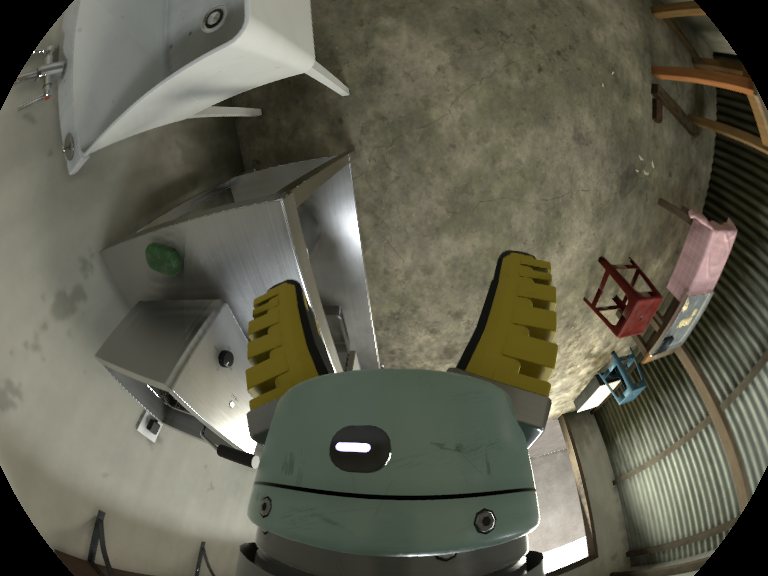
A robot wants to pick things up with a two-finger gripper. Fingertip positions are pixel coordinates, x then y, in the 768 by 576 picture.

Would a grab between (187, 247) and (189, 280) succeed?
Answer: No

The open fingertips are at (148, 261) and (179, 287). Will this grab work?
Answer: No

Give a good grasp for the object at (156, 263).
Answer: [[152, 237], [184, 265]]

